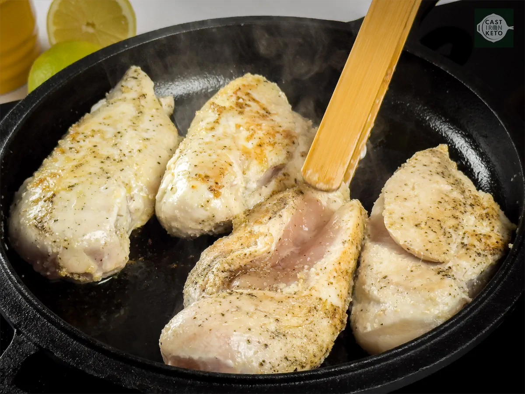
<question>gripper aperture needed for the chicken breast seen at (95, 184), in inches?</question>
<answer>2.9</answer>
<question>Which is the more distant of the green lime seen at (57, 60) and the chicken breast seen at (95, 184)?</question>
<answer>green lime</answer>
